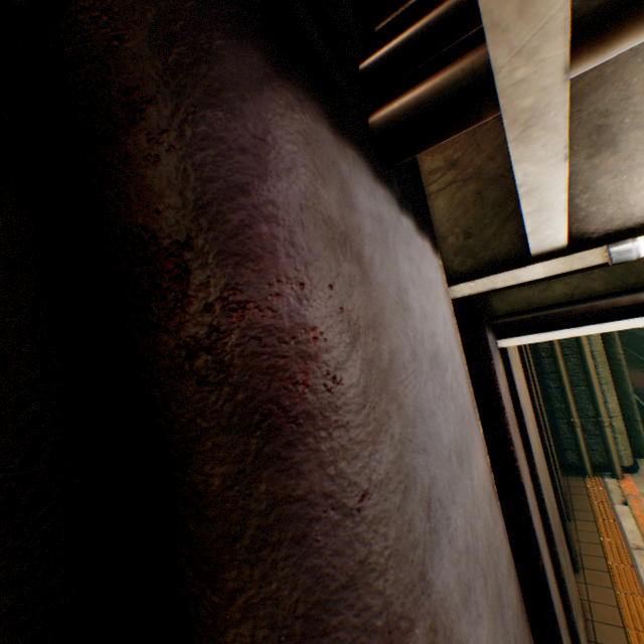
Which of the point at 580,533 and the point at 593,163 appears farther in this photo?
the point at 580,533

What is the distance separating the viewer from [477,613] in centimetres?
102

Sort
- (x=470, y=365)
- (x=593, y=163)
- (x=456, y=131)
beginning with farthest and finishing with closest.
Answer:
(x=470, y=365) → (x=593, y=163) → (x=456, y=131)

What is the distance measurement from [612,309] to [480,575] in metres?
2.49

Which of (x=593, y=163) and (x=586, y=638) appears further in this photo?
(x=586, y=638)

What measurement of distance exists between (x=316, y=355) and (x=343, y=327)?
10cm

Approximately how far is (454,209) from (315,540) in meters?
1.82

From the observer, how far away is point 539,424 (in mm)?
5379

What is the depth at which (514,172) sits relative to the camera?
3.34ft

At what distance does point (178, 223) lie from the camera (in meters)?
0.65

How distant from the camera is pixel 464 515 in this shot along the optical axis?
3.66 feet

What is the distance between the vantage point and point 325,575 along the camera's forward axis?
626mm

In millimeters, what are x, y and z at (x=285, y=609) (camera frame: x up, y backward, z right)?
(-541, -607, -69)

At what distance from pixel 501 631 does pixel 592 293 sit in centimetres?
253

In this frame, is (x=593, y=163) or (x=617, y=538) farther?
(x=617, y=538)

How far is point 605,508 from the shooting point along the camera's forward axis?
21.5 ft

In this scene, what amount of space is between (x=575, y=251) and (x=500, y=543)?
1422 millimetres

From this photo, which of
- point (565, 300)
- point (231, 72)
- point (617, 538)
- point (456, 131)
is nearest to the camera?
point (231, 72)

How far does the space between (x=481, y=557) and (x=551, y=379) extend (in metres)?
8.98

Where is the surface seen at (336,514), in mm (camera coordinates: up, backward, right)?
(-390, -651, 29)

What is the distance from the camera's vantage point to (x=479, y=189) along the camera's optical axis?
5.87 ft

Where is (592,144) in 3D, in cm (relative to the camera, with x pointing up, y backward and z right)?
(84, -152, 127)

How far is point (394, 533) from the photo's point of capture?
720 mm
